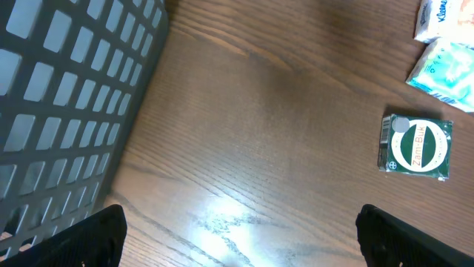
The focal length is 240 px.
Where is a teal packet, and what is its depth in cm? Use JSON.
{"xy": [441, 75], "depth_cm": 25.3}
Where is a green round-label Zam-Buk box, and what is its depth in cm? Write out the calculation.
Pixel: (415, 137)
Edges: (412, 174), (419, 118)
Size in the image = √((419 − 412)² + (174 − 118)²) = 56 px
True size ≈ 6.1 cm
Distance = focal length × true size ÷ size in the image = 240 × 6.1 ÷ 56 = 26.1 cm
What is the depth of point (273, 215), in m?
0.295
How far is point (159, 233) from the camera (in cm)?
31.2
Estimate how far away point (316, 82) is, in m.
0.297
